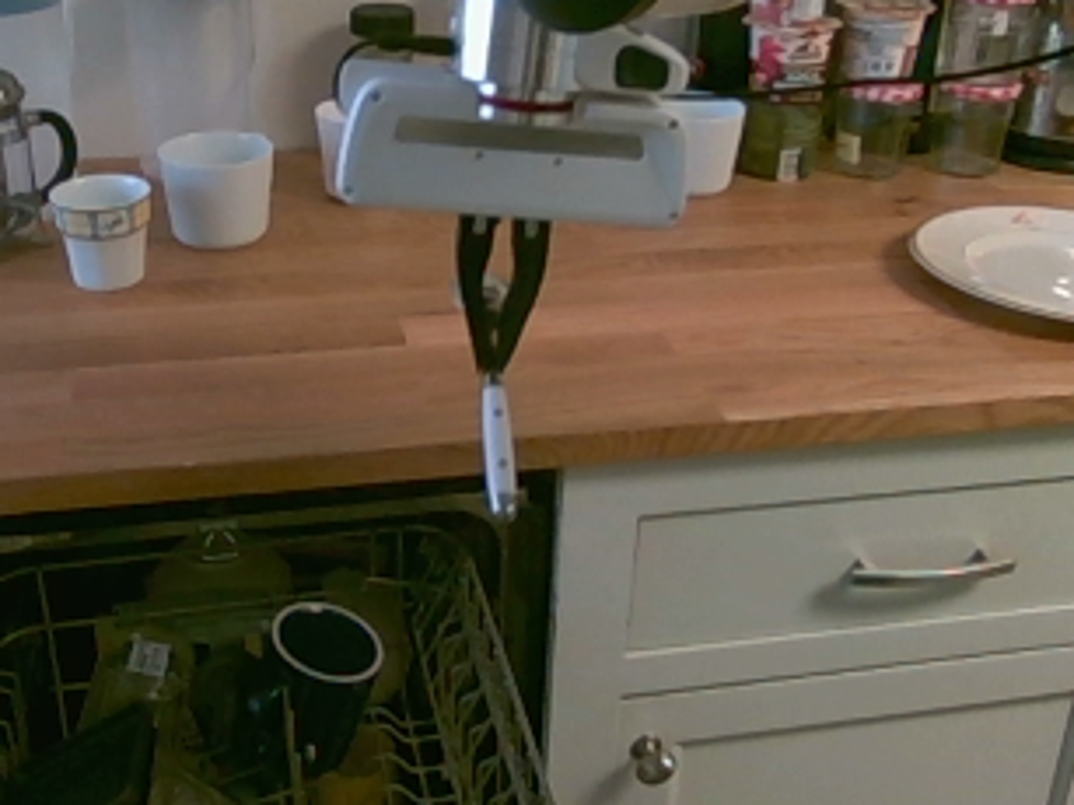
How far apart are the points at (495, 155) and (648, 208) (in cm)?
9.6
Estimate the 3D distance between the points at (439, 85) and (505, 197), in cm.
7.6
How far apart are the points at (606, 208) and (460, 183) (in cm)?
8.7
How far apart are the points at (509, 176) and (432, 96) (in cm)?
6.5
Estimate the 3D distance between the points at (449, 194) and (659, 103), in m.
0.129
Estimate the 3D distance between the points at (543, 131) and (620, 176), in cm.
5.2
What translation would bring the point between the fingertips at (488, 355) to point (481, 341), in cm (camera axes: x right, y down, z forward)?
-0.5, -0.9, -1.5
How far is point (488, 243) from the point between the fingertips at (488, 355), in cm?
7.7
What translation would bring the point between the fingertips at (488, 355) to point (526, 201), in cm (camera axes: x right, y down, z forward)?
1.9, -9.1, -5.3
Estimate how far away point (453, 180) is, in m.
0.805
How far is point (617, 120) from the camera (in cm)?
79.0
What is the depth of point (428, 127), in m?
0.796
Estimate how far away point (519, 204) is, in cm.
81.1
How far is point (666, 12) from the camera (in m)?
0.670
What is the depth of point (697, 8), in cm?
69.1
